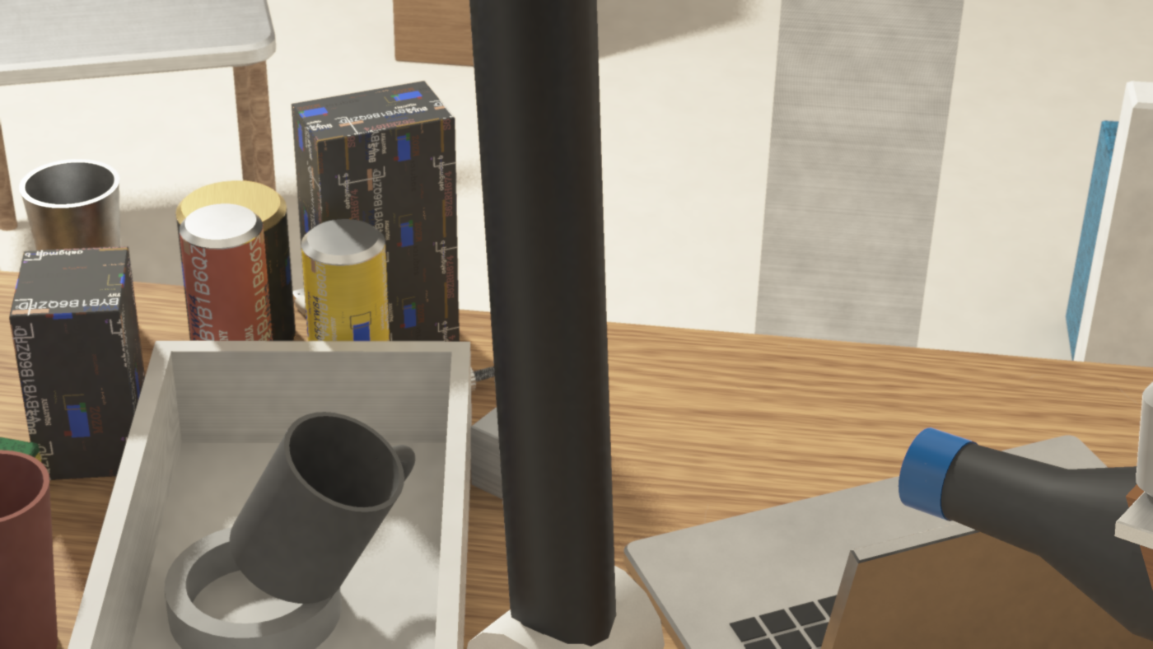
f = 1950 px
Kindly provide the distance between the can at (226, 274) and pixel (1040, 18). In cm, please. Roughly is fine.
282
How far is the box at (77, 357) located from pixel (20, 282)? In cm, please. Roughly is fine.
6
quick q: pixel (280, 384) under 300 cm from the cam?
Yes.
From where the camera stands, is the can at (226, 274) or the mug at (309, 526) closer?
mug
